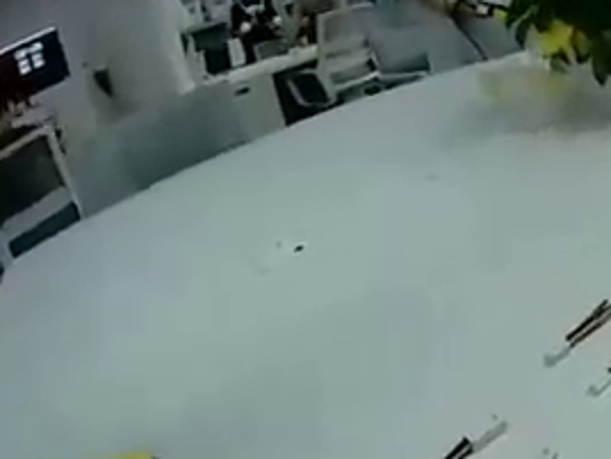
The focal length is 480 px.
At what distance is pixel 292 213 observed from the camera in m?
0.655

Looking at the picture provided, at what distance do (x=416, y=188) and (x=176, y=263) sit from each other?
1.095 ft

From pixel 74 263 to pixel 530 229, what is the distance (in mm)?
744

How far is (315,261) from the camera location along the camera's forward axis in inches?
20.31

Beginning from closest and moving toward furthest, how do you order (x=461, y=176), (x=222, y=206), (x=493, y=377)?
(x=493, y=377) → (x=461, y=176) → (x=222, y=206)

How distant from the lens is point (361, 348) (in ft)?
1.207

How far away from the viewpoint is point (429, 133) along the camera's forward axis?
0.804 m

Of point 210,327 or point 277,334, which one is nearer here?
point 277,334

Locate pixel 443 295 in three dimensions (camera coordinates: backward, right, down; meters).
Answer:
(-0.392, 0.116, 0.056)

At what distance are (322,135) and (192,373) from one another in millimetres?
679

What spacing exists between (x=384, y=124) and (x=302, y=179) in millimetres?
263

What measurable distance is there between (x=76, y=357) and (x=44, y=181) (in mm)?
1184

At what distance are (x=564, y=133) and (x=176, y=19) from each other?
9.302 ft

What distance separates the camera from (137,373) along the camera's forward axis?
1.435ft

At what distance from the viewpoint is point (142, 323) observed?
1.717ft

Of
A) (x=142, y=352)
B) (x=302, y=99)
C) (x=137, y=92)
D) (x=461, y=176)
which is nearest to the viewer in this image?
(x=142, y=352)

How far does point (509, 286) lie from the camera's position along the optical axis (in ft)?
1.214

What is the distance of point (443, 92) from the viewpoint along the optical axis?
3.523 feet

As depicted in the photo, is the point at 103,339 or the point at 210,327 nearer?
the point at 210,327

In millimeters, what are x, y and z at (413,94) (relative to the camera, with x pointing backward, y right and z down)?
(-1113, 252, -328)

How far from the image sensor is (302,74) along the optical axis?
346.0 centimetres

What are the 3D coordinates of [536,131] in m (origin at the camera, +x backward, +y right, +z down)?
(-0.675, 0.354, -0.158)

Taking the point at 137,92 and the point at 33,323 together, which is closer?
the point at 33,323
